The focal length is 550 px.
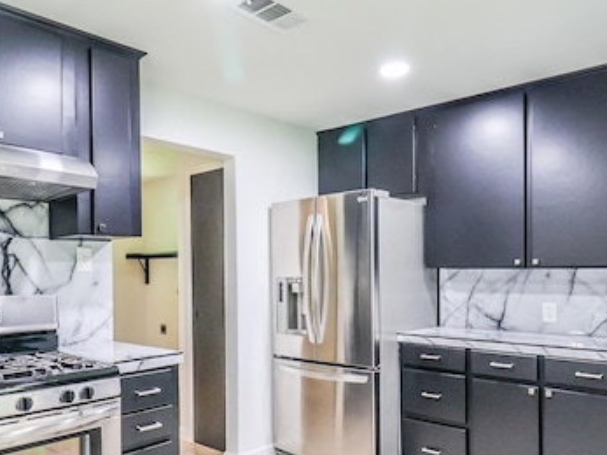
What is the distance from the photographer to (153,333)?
540 centimetres

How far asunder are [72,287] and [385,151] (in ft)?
8.05

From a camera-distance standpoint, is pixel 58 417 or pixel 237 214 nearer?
pixel 58 417

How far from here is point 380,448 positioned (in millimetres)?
3450

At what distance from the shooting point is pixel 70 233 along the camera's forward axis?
2.62m

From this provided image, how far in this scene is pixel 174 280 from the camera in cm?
525

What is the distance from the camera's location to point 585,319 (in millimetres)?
3541

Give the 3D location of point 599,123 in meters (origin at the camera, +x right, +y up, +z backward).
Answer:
(1.65, 0.57, -3.34)

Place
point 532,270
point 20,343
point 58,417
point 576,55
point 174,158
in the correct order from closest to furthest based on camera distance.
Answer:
point 58,417 → point 20,343 → point 576,55 → point 532,270 → point 174,158

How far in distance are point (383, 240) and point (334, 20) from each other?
1.45 metres

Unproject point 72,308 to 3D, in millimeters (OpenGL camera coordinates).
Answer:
(-1218, -429, -2782)

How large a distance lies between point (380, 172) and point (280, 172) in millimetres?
740

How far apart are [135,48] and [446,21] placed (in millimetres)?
1510

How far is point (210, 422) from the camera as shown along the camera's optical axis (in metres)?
3.99

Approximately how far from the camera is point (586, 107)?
3.38 meters

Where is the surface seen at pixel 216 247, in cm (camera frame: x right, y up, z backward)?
(-65, -15, -400)

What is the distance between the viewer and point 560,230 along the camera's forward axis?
11.2 ft

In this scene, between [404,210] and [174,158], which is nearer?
[404,210]

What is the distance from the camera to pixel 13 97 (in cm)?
236

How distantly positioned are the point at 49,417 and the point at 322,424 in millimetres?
2092

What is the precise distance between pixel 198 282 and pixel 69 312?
1.46m

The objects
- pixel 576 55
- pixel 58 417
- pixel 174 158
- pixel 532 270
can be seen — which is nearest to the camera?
pixel 58 417
